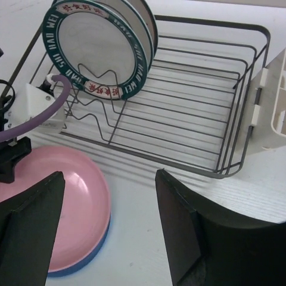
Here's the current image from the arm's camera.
The dish rack seen at x=206, y=107, left or right of the fingertips, and how much, in centimeters? Tell me briefly.
=> 17.7 centimetres to the right, more or less.
From the fingertips, how far forward (along the gripper axis) is the teal-rimmed plate seen at x=99, y=50, in centimeters? Answer in a sentence.
=> The teal-rimmed plate seen at x=99, y=50 is 30.2 centimetres ahead.
Based on this wrist cam shot, is the teal-rimmed plate seen at x=99, y=50 left of where the TCP is now?
=> Yes.
How far forward, along the gripper's axis, is the dish rack seen at x=206, y=107 from the tips of the jaws, in centimeters? Tell me briefly.
=> Looks like 25.3 centimetres.
